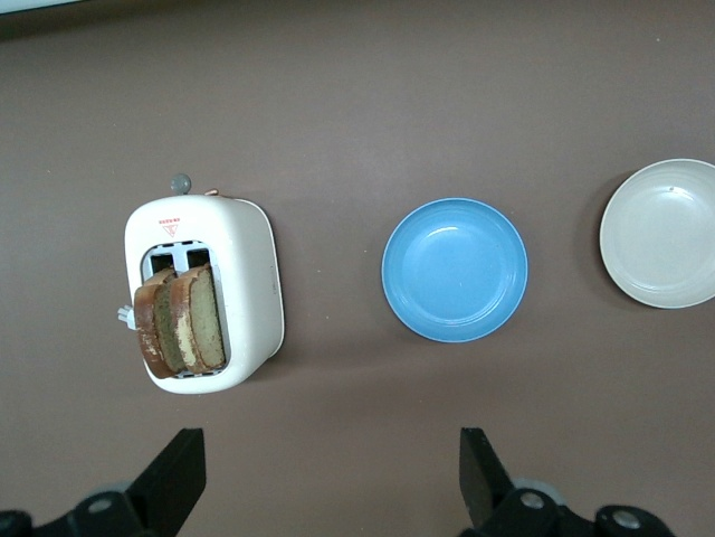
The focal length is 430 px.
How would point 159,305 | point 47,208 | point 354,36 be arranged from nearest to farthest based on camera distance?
point 159,305
point 354,36
point 47,208

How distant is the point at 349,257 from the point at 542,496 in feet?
1.729

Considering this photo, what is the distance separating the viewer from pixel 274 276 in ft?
1.955

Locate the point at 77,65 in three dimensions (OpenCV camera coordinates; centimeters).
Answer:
(-40.8, -29.9, 61.8)

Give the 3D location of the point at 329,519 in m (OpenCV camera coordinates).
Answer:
(-0.049, 0.379, 0.663)

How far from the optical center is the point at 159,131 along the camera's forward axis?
2.033ft

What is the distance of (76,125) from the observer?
2.054 feet

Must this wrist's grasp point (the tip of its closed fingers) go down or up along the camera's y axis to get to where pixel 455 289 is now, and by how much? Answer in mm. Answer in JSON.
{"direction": "up", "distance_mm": 40}

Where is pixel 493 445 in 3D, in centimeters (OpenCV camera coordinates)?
(19.5, 25.5, 63.6)

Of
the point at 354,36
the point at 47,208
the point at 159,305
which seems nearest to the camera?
the point at 159,305

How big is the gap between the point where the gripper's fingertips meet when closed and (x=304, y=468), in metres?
0.552

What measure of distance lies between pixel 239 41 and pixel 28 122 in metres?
0.336

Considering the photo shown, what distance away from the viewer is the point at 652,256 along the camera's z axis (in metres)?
0.592

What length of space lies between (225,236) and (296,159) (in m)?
0.197

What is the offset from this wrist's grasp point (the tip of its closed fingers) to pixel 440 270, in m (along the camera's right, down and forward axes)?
(0.123, -0.066, 0.447)

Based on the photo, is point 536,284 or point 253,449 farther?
point 253,449

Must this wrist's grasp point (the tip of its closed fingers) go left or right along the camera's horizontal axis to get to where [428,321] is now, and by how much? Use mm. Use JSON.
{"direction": "right", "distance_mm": 106}

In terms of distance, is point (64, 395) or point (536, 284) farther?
point (64, 395)

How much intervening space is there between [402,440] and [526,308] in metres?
0.266

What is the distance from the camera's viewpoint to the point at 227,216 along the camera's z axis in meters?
0.474

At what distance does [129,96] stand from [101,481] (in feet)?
1.944

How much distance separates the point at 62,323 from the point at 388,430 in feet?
1.717

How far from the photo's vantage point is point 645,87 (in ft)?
1.893

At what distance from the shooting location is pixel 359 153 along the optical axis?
60.7 centimetres

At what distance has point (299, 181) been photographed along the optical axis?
2.019 ft

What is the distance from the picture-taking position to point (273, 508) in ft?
2.189

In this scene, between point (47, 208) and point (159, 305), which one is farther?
point (47, 208)
